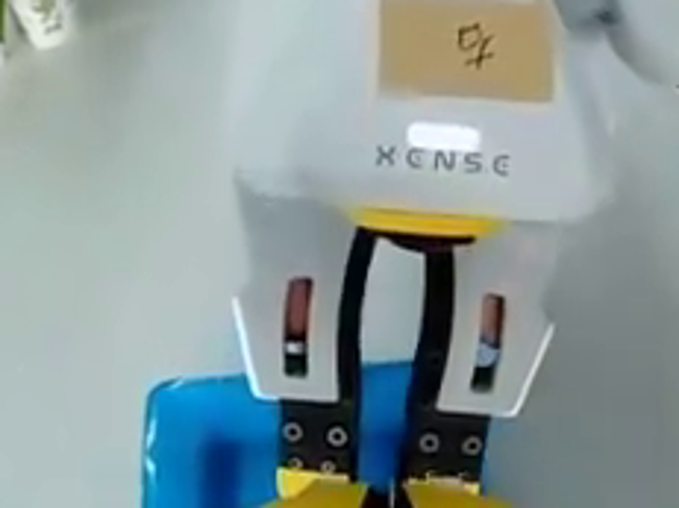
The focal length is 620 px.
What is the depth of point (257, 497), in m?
0.239
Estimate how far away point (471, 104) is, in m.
0.083
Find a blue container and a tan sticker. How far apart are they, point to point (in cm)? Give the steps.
Blue container: pixel (210, 450), depth ≈ 25.0 cm
Tan sticker: pixel (465, 48), depth ≈ 8.3 cm
Gap across the image ≈ 15.5 cm
Depth gap = 25.0 − 8.3 = 16.7 cm
Distance = √(gap across the image² + depth gap²) = √(15.5² + 16.7²) = 22.8 cm
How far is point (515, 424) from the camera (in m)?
0.261
